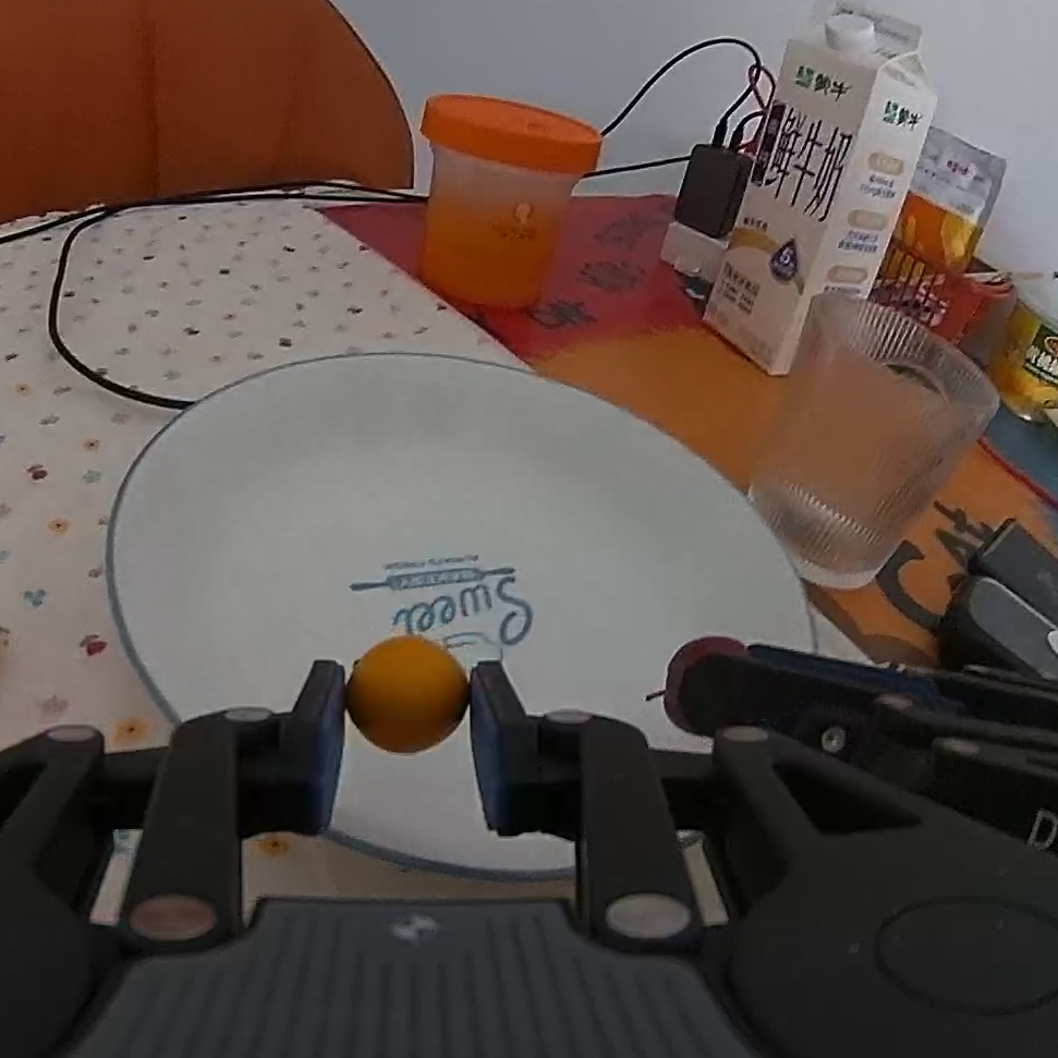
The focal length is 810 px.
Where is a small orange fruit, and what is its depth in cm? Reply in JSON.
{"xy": [406, 695], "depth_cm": 13.3}
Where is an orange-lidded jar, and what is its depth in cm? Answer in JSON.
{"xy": [505, 214], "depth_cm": 42.5}
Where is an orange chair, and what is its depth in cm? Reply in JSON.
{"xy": [150, 88], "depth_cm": 66.0}
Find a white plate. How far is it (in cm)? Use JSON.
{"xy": [314, 459], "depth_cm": 27.9}
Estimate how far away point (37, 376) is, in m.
0.323
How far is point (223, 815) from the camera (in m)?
0.077
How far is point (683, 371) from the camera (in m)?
0.443
